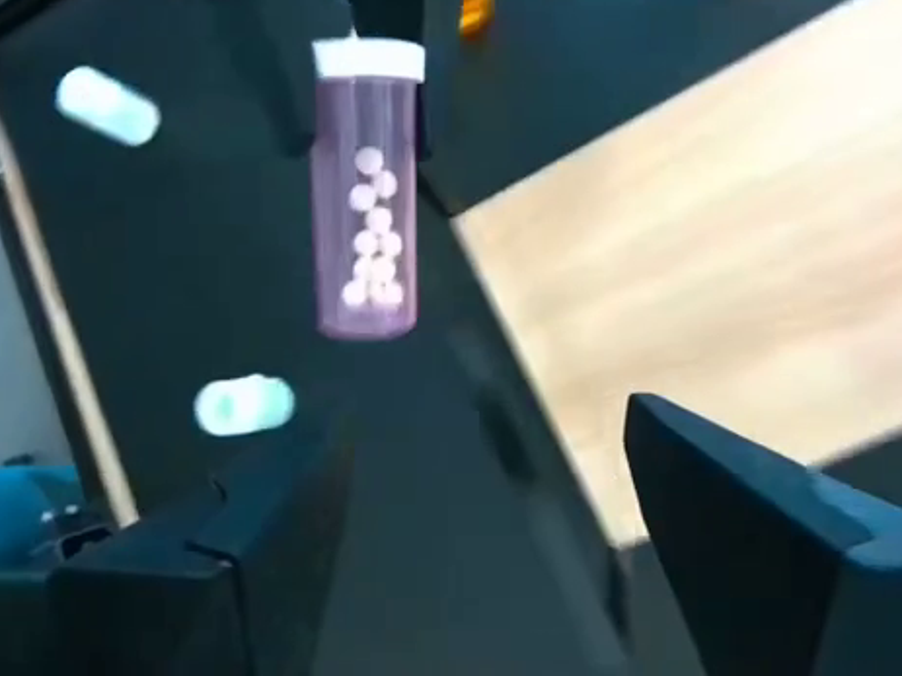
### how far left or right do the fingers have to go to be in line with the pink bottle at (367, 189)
Left by 27 millimeters.

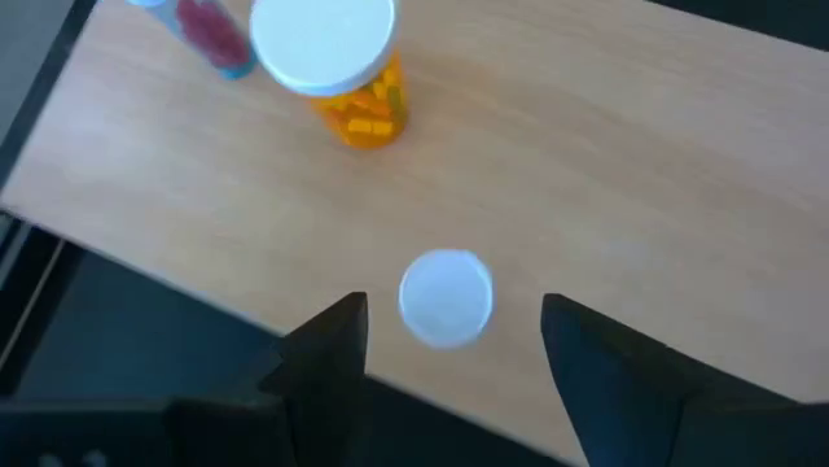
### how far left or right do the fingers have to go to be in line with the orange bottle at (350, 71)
Left by 30 millimeters.

